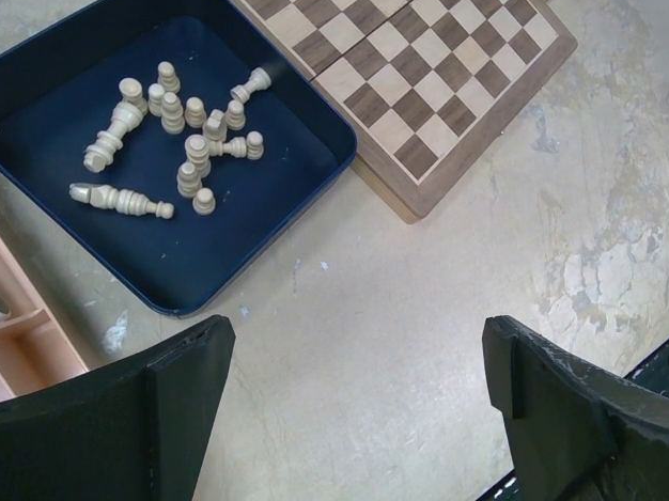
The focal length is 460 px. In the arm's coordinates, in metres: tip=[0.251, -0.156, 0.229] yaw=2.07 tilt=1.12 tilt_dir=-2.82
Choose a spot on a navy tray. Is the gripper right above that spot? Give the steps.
Navy tray: pixel (29, 106)
Going straight down, the gripper lands at: (277, 350)
Error right in the picture ≈ -0.180 m
Error up in the picture ≈ 0.160 m
Picture right, in the arm's axes = (cos(yaw), sin(yaw)) = (cos(2.07), sin(2.07)) = (-0.479, 0.878)
Picture up, in the arm's axes = (-sin(yaw), cos(yaw)) = (-0.878, -0.479)
Move = error right × picture right + error up × picture up = -0.180 × (-0.479, 0.878) + 0.160 × (-0.878, -0.479) = (-0.054, -0.235) m
Goal = tip + move = (0.251, -0.156) + (-0.054, -0.235) = (0.197, -0.391) m
Length of the move = √((-0.054)² + (-0.235)²) = 0.241 m
Lined up (within 0.02 m)? 0.241 ≥ 0.02, so no
